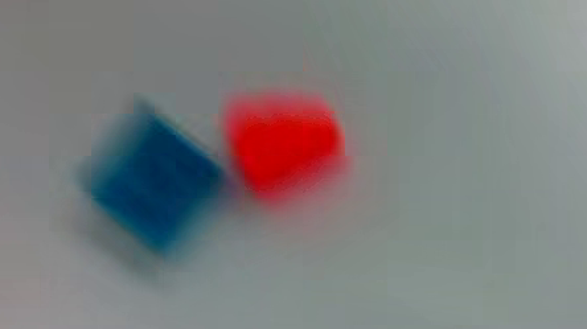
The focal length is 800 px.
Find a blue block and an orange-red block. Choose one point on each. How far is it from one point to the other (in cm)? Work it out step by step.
Blue block: at (151, 176), depth ≈ 25.3 cm
Orange-red block: at (283, 140), depth ≈ 25.3 cm
Difference across the image ≈ 4.3 cm
Depth difference = 25.3 − 25.3 = 0.0 cm
Total distance = √(difference across the image² + depth difference²) = √(4.3² + 0.0²) = 4.3 cm
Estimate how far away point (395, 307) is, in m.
0.253
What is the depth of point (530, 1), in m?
0.283
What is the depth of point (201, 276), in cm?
25.5
